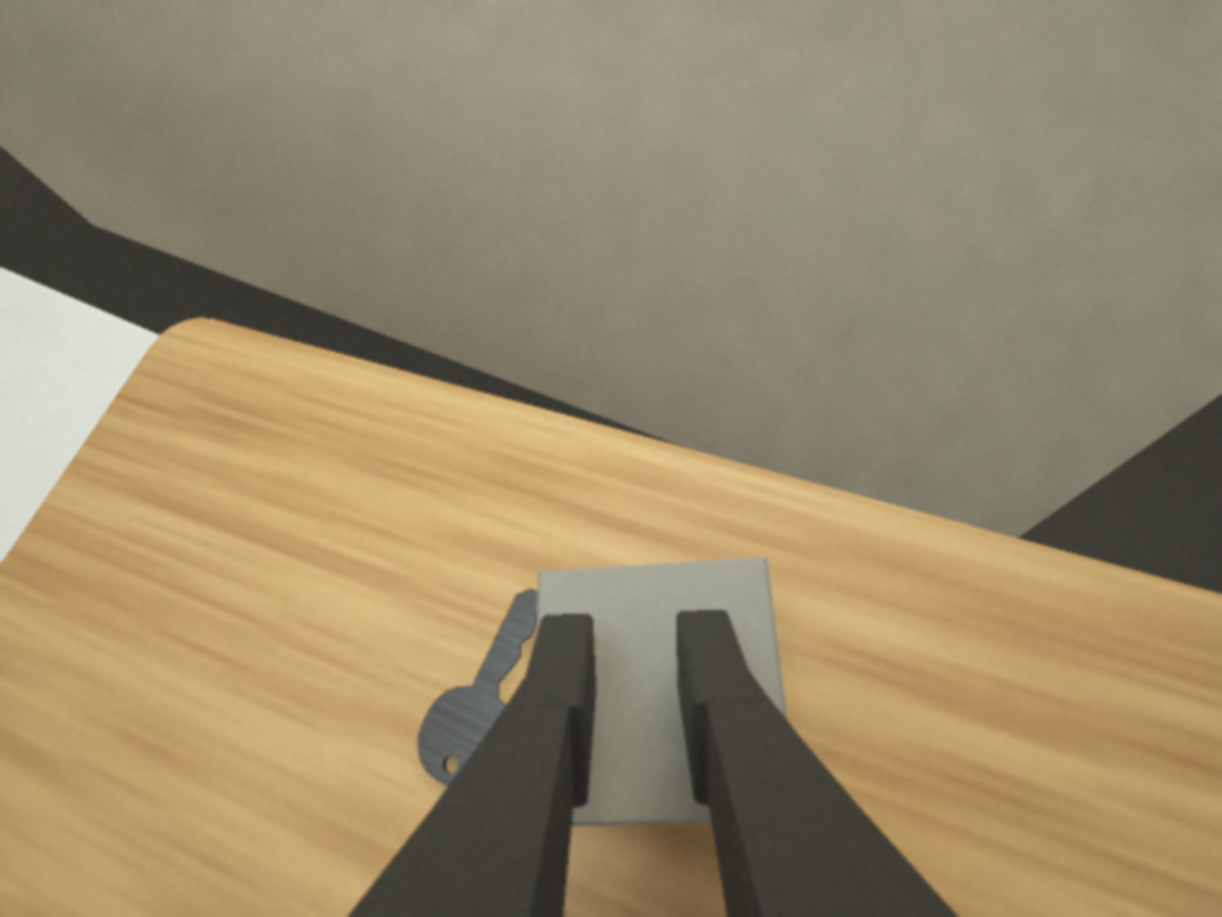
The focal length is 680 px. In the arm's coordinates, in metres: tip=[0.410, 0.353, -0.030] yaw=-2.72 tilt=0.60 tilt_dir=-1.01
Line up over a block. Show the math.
Block: at (646, 679)
Spot straight below the gripper: (641, 661)
Offset right in the picture ≈ 0.001 m
Offset up in the picture ≈ -0.003 m
Picture right, in the arm's axes = (cos(yaw), sin(yaw)) = (cos(-2.72), sin(-2.72)) = (-0.912, -0.409)
Picture up, in the arm's axes = (-sin(yaw), cos(yaw)) = (0.409, -0.912)
Move = offset right × picture right + offset up × picture up = 0.001 × (-0.912, -0.409) + (-0.003) × (0.409, -0.912) = (-0.002, 0.002) m
New position = tip + move = (0.410, 0.353) + (-0.002, 0.002) = (0.408, 0.355) m
Distance to move = √((-0.002)² + 0.002²) = 0.003 m
Lined up before the move (within 0.02 m)? 0.003 < 0.02, so yes
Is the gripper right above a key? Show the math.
Key: at (478, 700)
Spot straight below the gripper: (641, 661)
Offset right in the picture ≈ -0.044 m
Offset up in the picture ≈ -0.002 m
Picture right, in the arm's axes = (cos(yaw), sin(yaw)) = (cos(-2.72), sin(-2.72)) = (-0.912, -0.409)
Picture up, in the arm's axes = (-sin(yaw), cos(yaw)) = (0.409, -0.912)
Move = offset right × picture right + offset up × picture up = -0.044 × (-0.912, -0.409) + (-0.002) × (0.409, -0.912) = (0.039, 0.020) m
New position = tip + move = (0.410, 0.353) + (0.039, 0.020) = (0.449, 0.373) m
Distance to move = √(0.039² + 0.020²) = 0.044 m
Lined up (within 0.02 m)? 0.044 ≥ 0.02, so no
